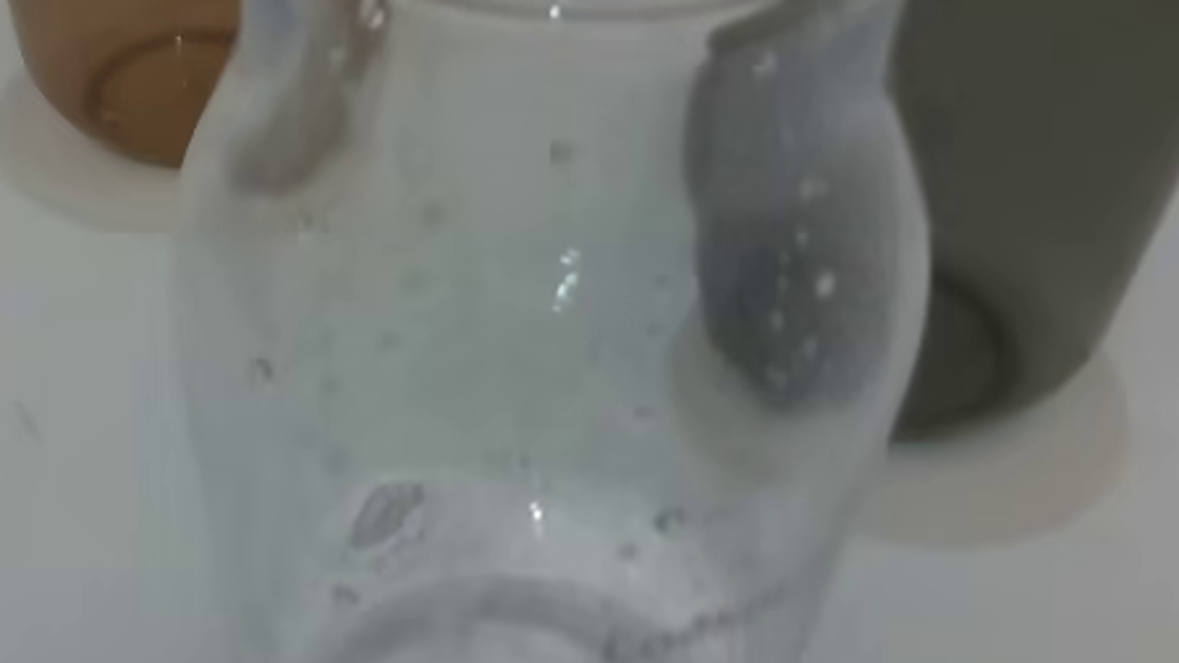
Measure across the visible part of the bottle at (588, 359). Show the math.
Real size ≈ 12.2 cm
Edges: (182, 359), (913, 359)
Size in pixels = 913 − 182 = 731 px
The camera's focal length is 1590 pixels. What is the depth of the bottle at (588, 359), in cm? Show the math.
Depth = focal length × real size / size in pixels = 1590 × 12.2 / 731 = 26.5 cm
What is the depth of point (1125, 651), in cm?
23.1
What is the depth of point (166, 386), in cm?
27.1
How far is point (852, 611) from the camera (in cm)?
23.6
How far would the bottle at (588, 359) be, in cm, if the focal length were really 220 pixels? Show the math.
Depth = focal length × real size / size in pixels = 220 × 12.2 / 731 = 3.7 cm
